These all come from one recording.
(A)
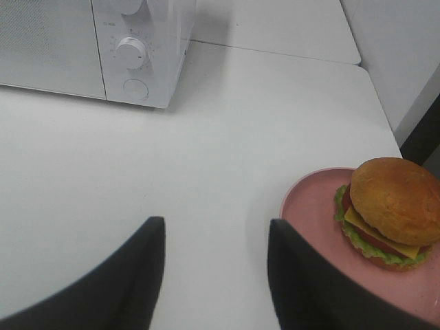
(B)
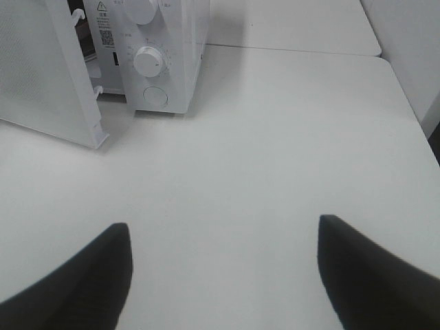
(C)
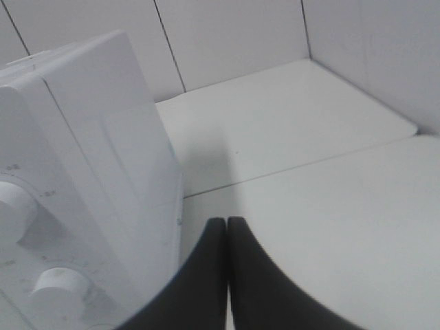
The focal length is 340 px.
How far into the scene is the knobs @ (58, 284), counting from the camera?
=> approx. 233 mm
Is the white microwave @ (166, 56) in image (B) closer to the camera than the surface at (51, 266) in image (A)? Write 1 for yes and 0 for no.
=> 0
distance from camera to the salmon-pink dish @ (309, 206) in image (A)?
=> approx. 409 mm
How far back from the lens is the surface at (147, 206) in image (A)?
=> approx. 418 mm
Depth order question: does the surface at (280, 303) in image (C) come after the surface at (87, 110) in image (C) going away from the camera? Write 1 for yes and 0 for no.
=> 0
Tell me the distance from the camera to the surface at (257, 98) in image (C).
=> approx. 798 mm
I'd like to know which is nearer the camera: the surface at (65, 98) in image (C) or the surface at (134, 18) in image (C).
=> the surface at (65, 98) in image (C)
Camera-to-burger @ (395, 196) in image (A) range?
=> approx. 328 mm
